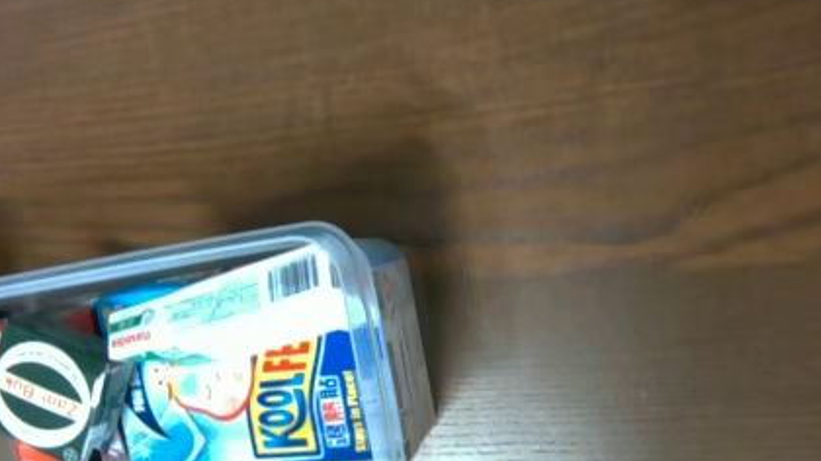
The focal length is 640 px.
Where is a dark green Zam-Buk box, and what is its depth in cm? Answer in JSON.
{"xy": [55, 399], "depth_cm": 32.2}
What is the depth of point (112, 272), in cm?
27.0
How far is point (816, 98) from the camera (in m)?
0.281
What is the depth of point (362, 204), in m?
0.337
